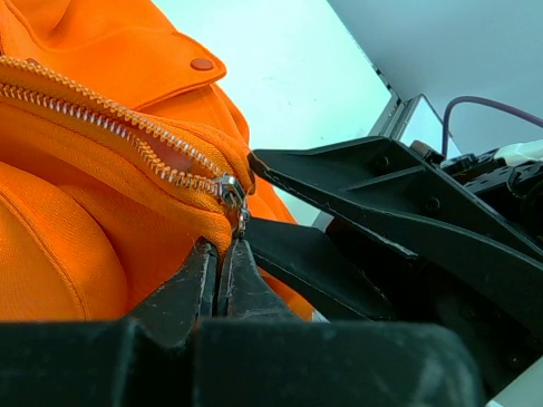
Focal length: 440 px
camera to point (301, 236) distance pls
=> About 0.197 m.
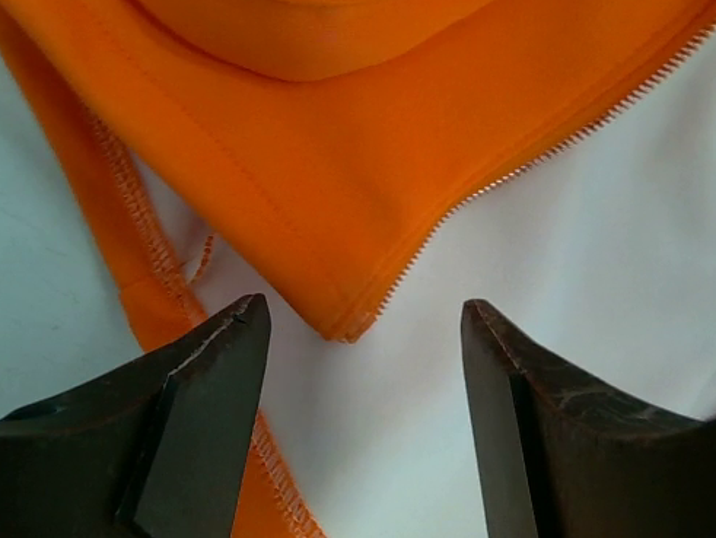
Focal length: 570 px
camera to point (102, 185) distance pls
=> About 0.182 m.
